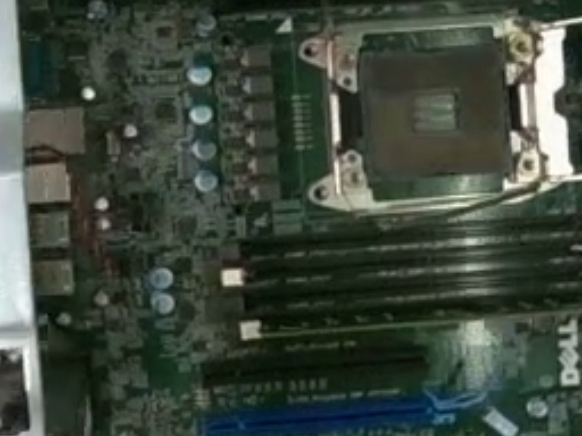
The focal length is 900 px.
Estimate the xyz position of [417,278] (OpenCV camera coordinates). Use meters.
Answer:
(0.048, 0.024, 0.367)

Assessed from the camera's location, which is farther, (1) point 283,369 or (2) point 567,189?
(2) point 567,189

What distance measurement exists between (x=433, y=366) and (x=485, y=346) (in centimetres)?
2.3

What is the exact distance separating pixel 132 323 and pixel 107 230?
1.51 inches

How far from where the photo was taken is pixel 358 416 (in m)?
0.359

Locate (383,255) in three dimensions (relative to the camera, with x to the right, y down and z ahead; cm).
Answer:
(3.5, 1.5, 36.4)

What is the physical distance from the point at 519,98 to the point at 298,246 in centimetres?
10.4

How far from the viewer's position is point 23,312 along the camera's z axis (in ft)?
0.640

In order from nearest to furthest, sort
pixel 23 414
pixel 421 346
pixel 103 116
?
pixel 23 414
pixel 103 116
pixel 421 346

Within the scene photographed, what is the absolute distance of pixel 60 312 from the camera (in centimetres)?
33.9

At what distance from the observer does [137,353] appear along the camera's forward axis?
349 millimetres

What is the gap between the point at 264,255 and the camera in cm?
35.5

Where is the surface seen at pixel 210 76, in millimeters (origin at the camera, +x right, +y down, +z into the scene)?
(-32, -55, 350)

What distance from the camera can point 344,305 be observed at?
0.361m

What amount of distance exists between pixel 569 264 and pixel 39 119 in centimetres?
21.4

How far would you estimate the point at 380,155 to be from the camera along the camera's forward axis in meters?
0.363

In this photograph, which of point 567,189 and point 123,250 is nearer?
point 123,250

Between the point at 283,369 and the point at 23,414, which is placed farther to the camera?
the point at 283,369

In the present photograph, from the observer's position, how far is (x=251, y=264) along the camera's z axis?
0.351 meters

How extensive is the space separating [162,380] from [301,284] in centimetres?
6.6

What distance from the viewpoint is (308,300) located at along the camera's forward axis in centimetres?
35.9

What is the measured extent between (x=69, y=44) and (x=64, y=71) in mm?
11

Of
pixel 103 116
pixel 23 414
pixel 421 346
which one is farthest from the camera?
pixel 421 346
